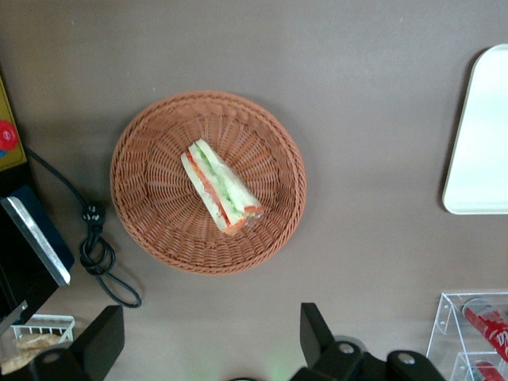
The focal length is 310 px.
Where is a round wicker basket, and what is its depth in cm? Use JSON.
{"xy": [159, 229], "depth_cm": 51.4}
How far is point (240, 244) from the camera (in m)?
0.530
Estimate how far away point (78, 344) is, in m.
0.111
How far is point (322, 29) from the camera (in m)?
0.435
